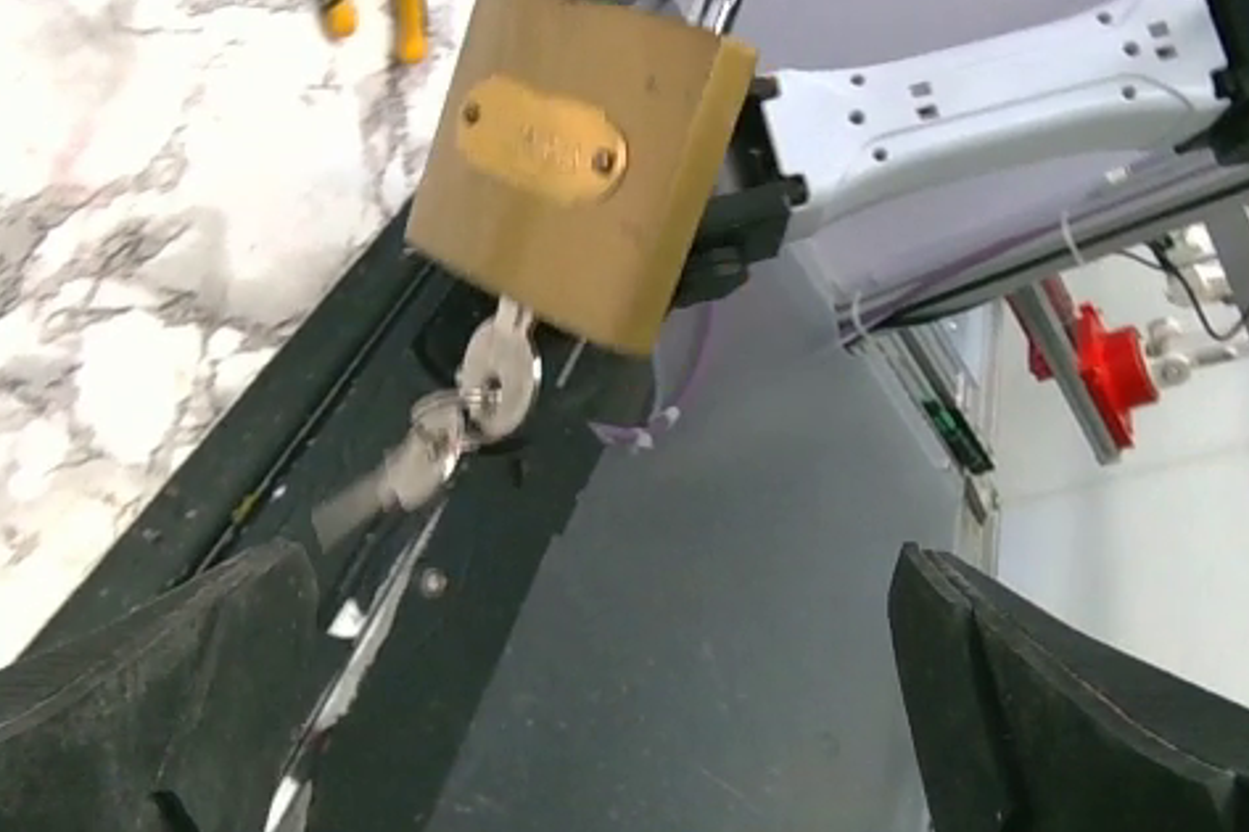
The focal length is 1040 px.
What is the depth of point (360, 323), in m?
0.437
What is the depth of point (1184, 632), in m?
2.403
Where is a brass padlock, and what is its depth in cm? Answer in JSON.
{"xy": [590, 112], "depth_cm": 14.4}
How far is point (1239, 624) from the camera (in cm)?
234.5
